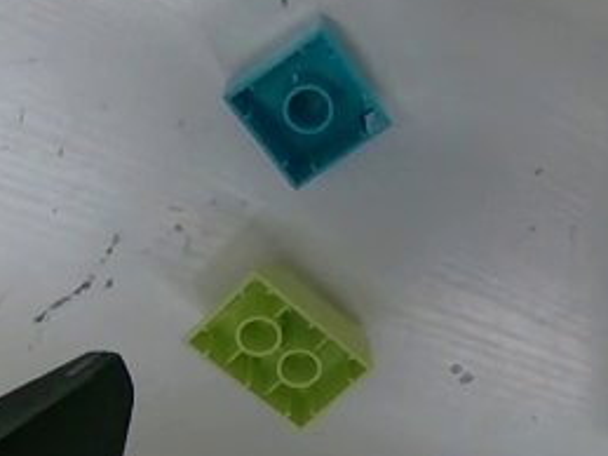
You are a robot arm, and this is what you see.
- How far does the lime brick at (x=280, y=342) lie from the point of view of this shot (centimetres)?
- 27.2 centimetres
- Where along the depth axis is the cyan brick at (x=308, y=102), counting from the camera (centimetres)?
- 24.6 centimetres
- Depth estimate for the surface at (x=465, y=306), please. Give it in centimetres.
- 29.1 centimetres
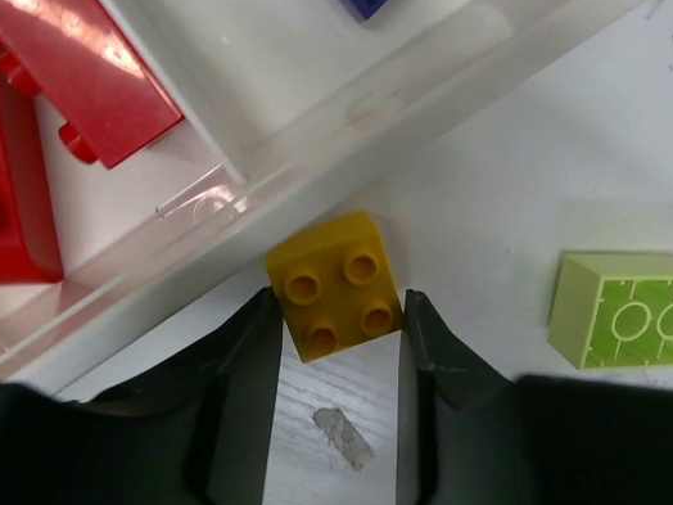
- How far does the orange-yellow brick at (x=334, y=284) lie from the point of view of this shot (centimetres)?
- 13.2 centimetres
- Where along the depth axis is the lime green brick at (x=638, y=310), counting from the camera (centimetres)?
- 15.0 centimetres
- Depth estimate for the surface at (x=263, y=18), please. Give it in centimetres.
- 12.5 centimetres
